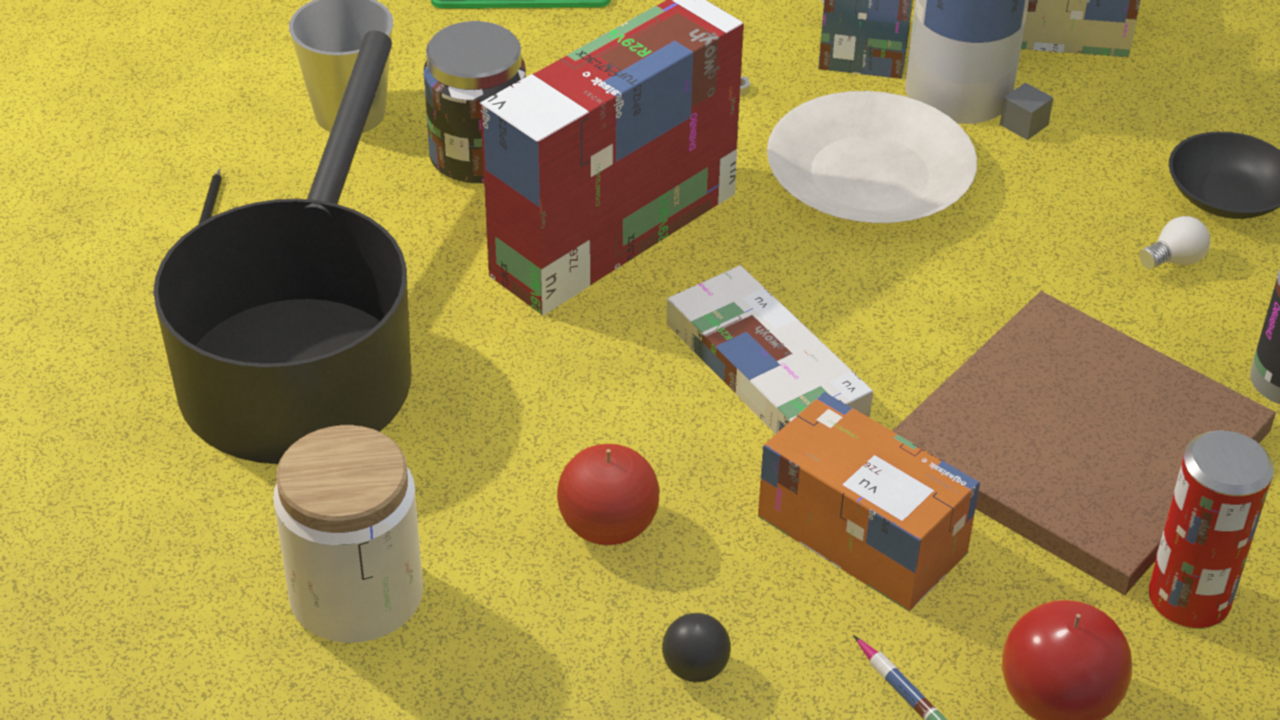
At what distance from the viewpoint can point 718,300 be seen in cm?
156.6

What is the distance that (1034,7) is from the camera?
180.3cm

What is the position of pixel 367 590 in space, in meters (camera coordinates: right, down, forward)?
(-0.166, 0.141, 1.333)

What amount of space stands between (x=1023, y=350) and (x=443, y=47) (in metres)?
0.489

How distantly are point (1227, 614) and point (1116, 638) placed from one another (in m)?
0.126

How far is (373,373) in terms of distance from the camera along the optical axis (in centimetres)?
146.1

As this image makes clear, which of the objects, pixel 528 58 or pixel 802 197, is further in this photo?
pixel 528 58

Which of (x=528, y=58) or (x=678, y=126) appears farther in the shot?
(x=528, y=58)

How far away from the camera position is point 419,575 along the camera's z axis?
1.376 meters

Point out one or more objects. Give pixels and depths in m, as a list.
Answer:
- cup (336, 52): 1.753 m
- bowl (1227, 174): 1.712 m

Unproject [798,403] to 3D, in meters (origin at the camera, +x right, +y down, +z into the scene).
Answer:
(0.108, 0.030, 1.492)

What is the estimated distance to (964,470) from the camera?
1.458 m

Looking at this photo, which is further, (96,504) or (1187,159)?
(1187,159)

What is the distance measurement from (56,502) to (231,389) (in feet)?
0.470

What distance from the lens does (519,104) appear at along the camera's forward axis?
4.943 feet

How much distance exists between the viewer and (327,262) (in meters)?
1.568

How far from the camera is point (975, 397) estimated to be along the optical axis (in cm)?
150.7

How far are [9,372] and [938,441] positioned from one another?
2.140 ft
